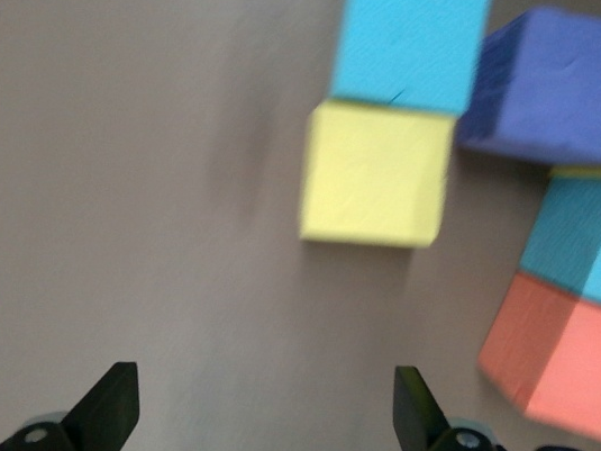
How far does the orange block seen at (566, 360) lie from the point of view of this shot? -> 21.0 centimetres
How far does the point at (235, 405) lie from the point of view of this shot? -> 27.5 centimetres
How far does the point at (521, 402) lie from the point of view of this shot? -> 22.0 centimetres
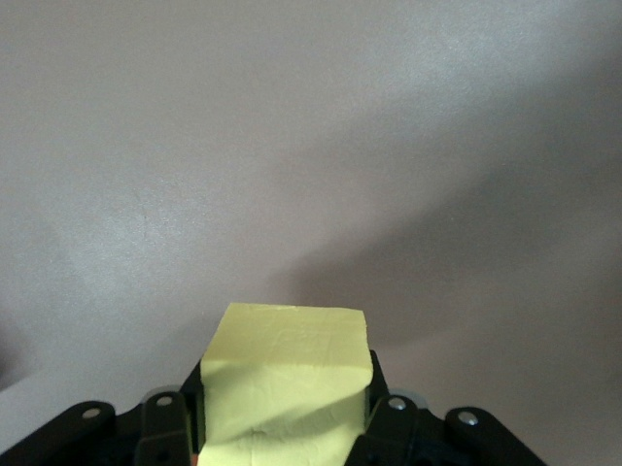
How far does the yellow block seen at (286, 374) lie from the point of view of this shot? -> 12.5 centimetres
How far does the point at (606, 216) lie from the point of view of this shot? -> 24.6 centimetres
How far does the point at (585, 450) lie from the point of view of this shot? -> 26.8 centimetres
